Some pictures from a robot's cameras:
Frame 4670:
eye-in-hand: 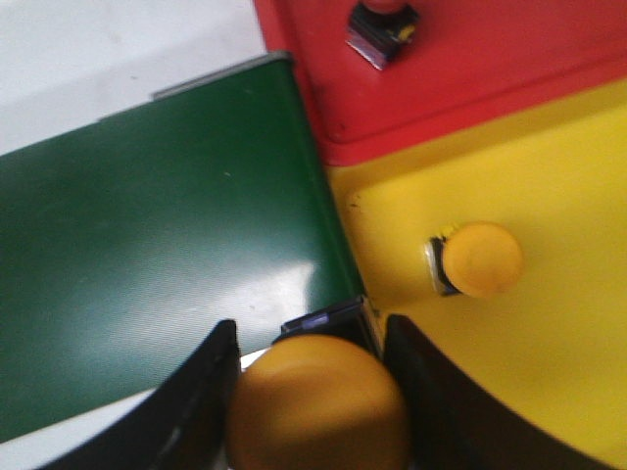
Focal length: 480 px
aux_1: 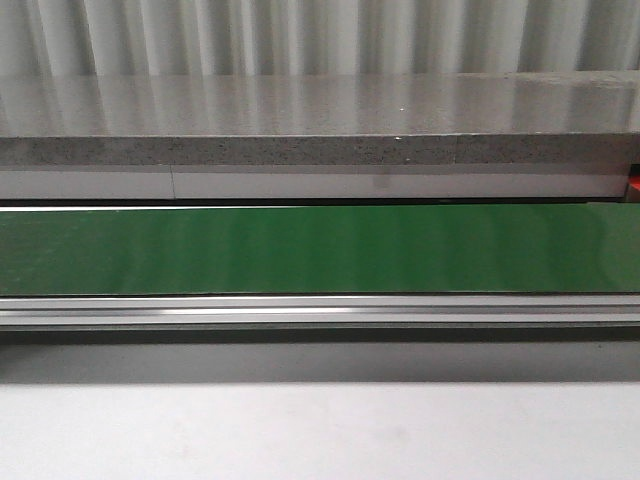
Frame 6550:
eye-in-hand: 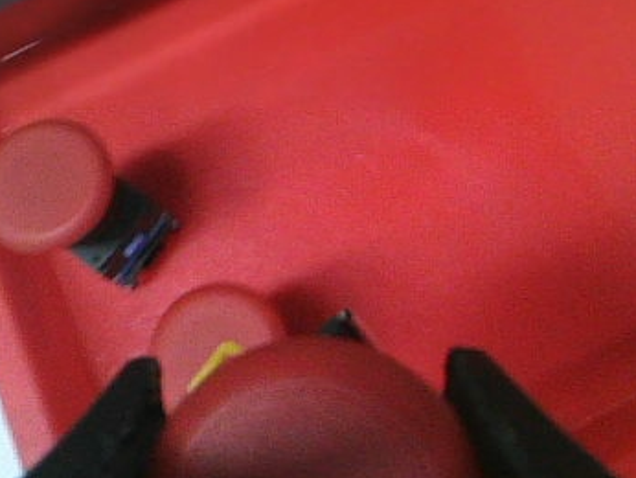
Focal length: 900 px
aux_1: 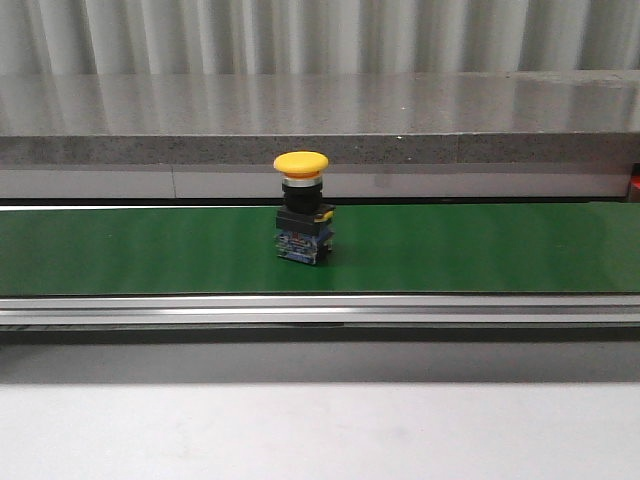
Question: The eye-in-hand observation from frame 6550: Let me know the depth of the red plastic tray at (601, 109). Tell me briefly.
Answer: 32.4 cm from the camera.

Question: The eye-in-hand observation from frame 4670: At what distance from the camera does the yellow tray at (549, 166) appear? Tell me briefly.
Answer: Close to 31.3 cm.

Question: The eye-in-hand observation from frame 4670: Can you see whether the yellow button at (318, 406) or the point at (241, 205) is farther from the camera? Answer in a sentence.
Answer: The farther one is the point at (241, 205).

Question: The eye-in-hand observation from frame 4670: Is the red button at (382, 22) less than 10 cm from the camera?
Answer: no

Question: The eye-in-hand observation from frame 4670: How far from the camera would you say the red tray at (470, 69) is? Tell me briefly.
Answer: Estimated at 32.6 cm.

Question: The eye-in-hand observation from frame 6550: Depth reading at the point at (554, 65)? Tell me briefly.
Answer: Looks like 32.9 cm.

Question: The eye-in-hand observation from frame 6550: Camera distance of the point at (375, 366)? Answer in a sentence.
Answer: The depth is 9.6 cm.

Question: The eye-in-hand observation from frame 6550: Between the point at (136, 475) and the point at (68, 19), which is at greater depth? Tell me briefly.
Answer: The point at (68, 19), I'd say.

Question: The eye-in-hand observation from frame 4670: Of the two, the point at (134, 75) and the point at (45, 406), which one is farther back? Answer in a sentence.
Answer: The point at (134, 75), it's more distant.

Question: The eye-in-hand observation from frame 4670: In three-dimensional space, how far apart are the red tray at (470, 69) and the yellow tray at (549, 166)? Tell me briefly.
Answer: About 8.3 cm, straight-line.

